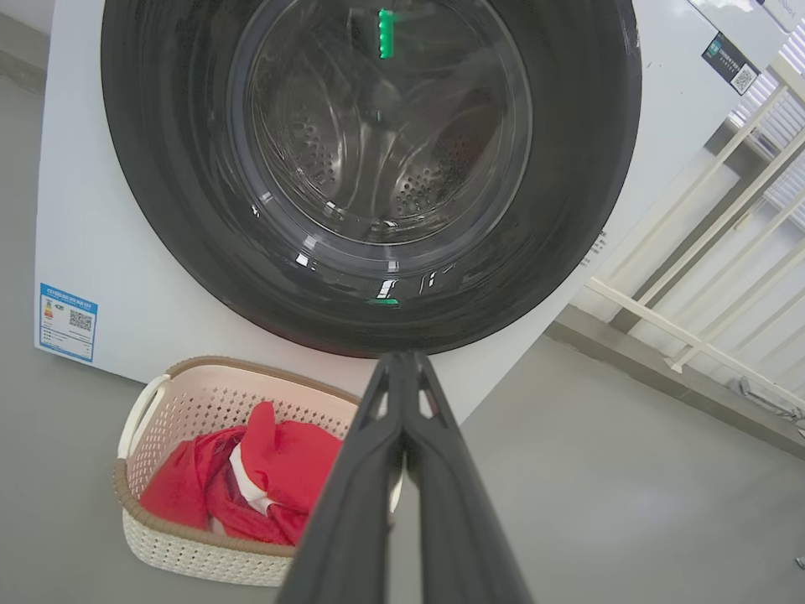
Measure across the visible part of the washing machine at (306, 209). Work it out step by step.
Real size ≈ 66.9 cm
Edge pixels: (38, 209), (647, 209)
Size in the image = 647 - 38 = 609 px
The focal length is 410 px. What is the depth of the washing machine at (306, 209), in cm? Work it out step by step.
Depth = focal length * real size / size in the image = 410 * 66.9 / 609 = 45.0 cm
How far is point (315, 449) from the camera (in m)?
0.526
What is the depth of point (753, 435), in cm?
186.7
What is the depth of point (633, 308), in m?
1.592
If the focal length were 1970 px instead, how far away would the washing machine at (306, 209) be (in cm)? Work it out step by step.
Depth = focal length * real size / size in the image = 1970 * 66.9 / 609 = 216.4 cm
